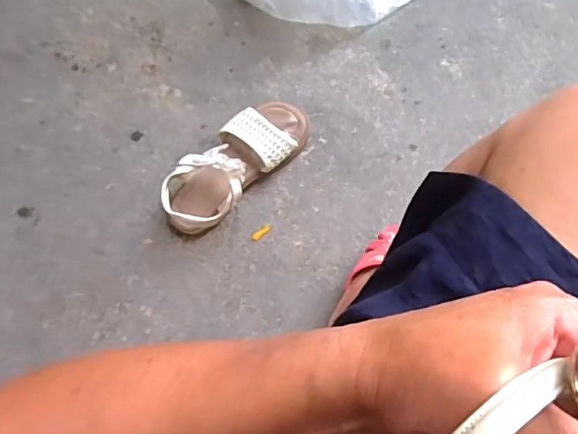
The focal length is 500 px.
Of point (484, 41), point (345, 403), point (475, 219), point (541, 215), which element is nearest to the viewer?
point (345, 403)

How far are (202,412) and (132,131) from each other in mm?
632

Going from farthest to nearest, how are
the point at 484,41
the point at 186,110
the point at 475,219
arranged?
the point at 186,110, the point at 484,41, the point at 475,219

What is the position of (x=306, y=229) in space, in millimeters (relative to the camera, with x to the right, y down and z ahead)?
(27, 17, 708)

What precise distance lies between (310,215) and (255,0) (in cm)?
33.3

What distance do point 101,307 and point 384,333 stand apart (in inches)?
25.44

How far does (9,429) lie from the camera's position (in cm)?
24.0

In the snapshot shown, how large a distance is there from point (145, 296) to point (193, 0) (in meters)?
0.45

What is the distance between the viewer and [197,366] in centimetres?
22.5

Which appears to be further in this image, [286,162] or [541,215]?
[286,162]

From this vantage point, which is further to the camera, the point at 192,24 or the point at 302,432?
the point at 192,24

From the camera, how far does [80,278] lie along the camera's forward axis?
76.5cm

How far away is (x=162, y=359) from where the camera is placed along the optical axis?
233mm

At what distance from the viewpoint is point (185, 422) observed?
21.5cm

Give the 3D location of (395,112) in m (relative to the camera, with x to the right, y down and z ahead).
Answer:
(0.158, -0.154, 0.719)

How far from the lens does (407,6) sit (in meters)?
0.74

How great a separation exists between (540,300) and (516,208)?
0.342ft

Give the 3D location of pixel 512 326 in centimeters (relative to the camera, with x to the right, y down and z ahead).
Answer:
(7.8, 3.8, 16.5)

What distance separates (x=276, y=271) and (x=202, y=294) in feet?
0.36

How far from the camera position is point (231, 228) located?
73.4 centimetres

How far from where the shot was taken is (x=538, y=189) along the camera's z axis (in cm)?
25.8

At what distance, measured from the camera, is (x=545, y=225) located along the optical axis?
252 millimetres
